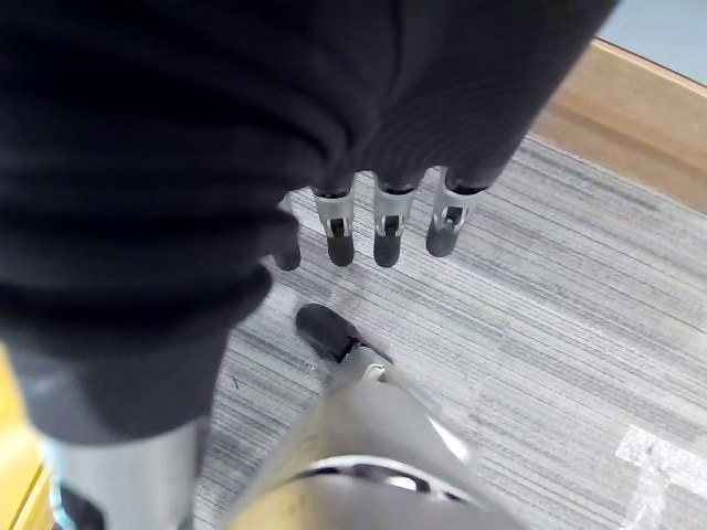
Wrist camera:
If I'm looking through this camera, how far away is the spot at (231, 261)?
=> 6.4 cm
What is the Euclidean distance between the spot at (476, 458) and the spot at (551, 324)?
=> 25.2 cm
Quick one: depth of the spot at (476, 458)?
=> 56.5 cm
